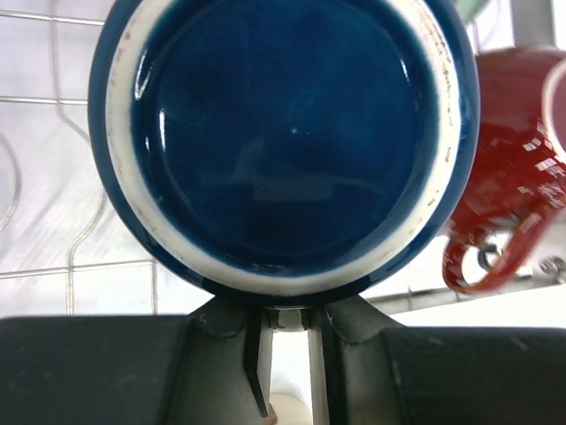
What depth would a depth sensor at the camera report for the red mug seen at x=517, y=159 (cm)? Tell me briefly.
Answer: 15.6 cm.
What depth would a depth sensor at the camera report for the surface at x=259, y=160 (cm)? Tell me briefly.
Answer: 8.3 cm.
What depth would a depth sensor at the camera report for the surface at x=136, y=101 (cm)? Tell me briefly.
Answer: 7.7 cm.
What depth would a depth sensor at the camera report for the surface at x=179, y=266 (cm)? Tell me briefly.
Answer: 8.1 cm.
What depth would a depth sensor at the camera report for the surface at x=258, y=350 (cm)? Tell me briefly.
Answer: 7.5 cm.
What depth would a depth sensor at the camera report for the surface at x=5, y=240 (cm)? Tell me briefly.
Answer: 19.9 cm.
